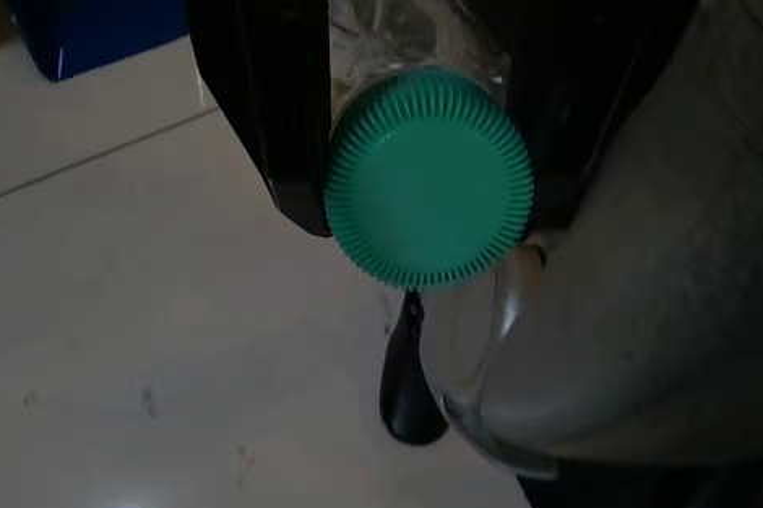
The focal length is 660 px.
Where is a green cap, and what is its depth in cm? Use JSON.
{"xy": [429, 180], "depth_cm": 8.9}
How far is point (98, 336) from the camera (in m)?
0.606
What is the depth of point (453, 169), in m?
0.088
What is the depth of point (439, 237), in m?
0.094
